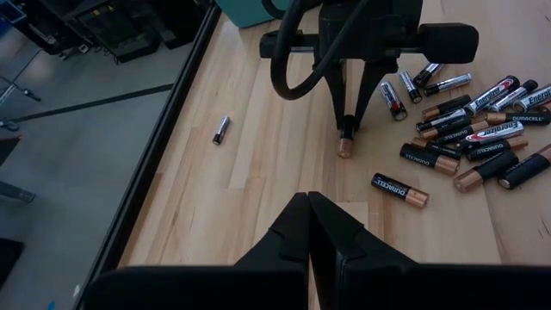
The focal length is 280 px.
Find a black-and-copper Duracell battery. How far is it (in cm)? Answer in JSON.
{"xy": [416, 197], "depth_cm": 23.4}
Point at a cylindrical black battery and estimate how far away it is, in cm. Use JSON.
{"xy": [456, 103], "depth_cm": 26.8}
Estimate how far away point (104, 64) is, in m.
2.89
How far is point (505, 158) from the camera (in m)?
0.22
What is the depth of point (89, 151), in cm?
211.1
